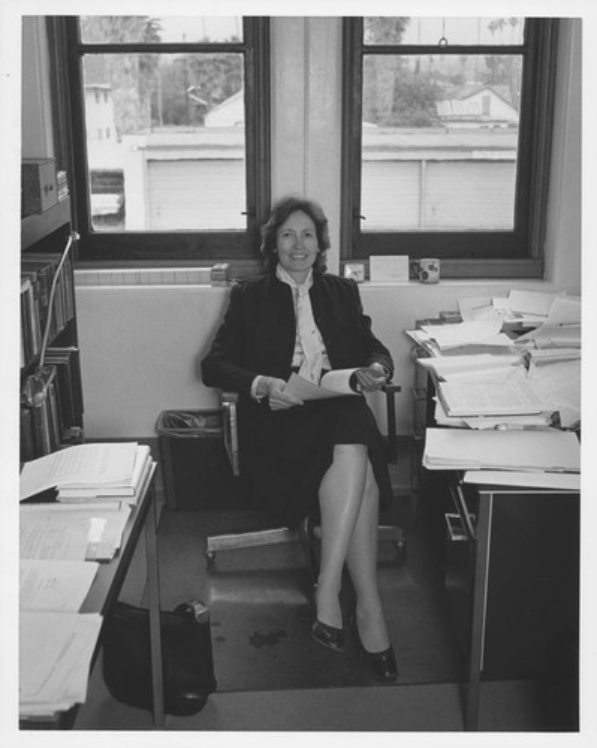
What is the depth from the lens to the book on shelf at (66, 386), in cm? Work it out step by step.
Edge pixels: (60, 347), (68, 429)
True size across the view ~ 26.7 cm
Apparent size = sqrt((68 - 60)**2 + (429 - 347)**2) = 82 px
Focal length ~ 890 px
Depth = focal length * true size / apparent size = 890 * 26.7 / 82 = 289.8 cm
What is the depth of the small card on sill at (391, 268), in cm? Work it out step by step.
Edge pixels: (368, 268), (409, 268)
True size across the view ~ 16.3 cm
Apparent size = 409 - 368 = 41 px
Depth = focal length * true size / apparent size = 890 * 16.3 / 41 = 353.8 cm
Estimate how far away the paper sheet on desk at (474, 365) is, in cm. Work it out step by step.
Edge pixels: (418, 366), (523, 361)
True size across the view ~ 32.9 cm
Apparent size = sqrt((523 - 418)**2 + (366 - 361)**2) = 105 px
Depth = focal length * true size / apparent size = 890 * 32.9 / 105 = 278.9 cm
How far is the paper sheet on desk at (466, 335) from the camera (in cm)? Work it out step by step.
Edge pixels: (420, 331), (502, 324)
True size across the view ~ 29.3 cm
Apparent size = sqrt((502 - 420)**2 + (331 - 324)**2) = 82 px
Depth = focal length * true size / apparent size = 890 * 29.3 / 82 = 318.0 cm
